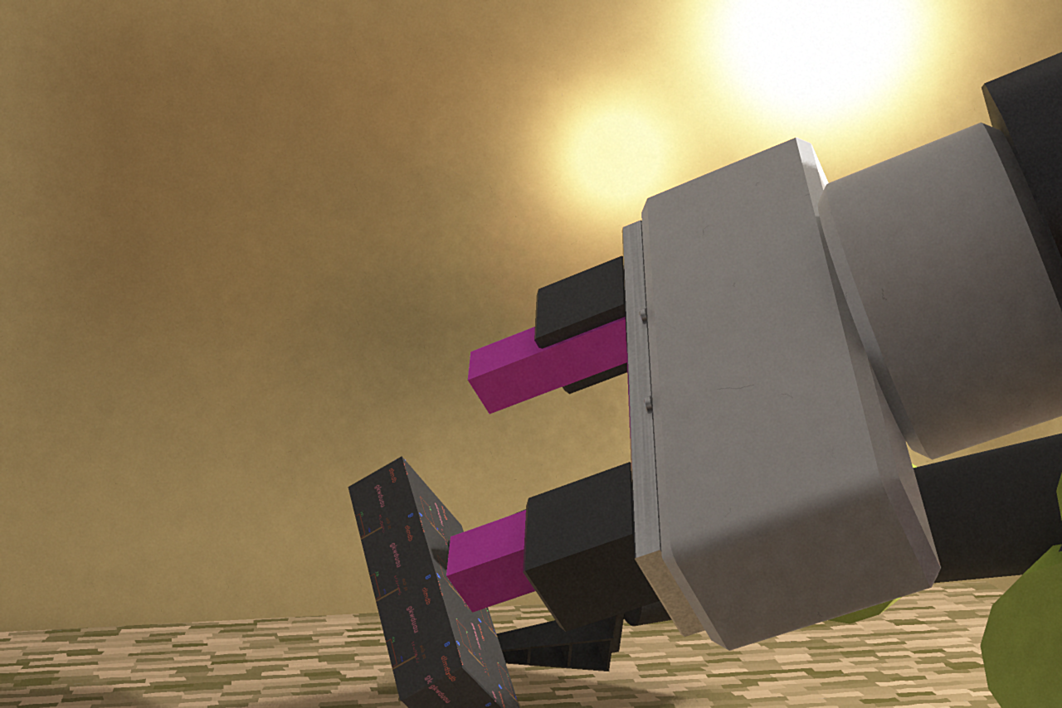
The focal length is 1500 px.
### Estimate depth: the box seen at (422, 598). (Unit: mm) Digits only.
889

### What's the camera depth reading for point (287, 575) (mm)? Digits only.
3728

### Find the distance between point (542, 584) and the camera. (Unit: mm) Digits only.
305

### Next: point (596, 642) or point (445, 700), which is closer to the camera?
point (445, 700)

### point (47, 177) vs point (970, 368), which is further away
point (47, 177)

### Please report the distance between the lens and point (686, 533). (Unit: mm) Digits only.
280

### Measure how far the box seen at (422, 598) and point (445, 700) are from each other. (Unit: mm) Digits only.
63

